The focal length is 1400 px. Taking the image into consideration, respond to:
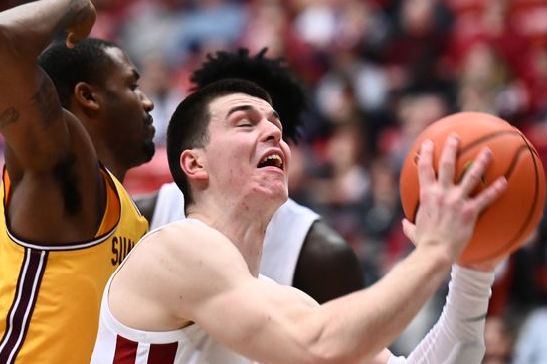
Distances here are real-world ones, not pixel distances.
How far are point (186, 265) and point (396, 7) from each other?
11.9m

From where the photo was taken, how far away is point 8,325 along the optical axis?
13.7 feet

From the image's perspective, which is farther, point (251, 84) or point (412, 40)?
point (412, 40)

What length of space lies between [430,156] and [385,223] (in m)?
7.86

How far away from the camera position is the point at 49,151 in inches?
161

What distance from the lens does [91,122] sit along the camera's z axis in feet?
15.3

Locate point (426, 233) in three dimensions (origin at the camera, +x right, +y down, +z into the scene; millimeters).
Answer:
(362, 122, 3340)

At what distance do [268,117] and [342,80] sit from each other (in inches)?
392

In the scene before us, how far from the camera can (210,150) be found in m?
3.90

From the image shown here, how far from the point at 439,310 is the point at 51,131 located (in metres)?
6.36

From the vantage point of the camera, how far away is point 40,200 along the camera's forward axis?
4102mm

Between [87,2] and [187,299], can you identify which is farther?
[87,2]

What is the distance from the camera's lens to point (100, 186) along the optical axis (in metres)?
4.27

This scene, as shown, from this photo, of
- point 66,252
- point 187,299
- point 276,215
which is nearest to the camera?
point 187,299

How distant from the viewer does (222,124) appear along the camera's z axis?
393cm

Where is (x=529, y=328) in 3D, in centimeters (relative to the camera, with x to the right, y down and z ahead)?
(180, 103, 989)

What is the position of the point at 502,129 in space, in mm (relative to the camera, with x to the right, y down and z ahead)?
(570, -130, 3508)

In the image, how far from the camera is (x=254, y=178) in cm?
380

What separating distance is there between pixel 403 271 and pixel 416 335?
22.4 ft

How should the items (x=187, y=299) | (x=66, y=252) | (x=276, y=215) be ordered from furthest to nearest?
(x=276, y=215)
(x=66, y=252)
(x=187, y=299)

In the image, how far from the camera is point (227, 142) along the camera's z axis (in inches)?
152

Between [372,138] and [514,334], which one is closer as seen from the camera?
[514,334]

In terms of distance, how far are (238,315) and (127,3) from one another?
15.0m
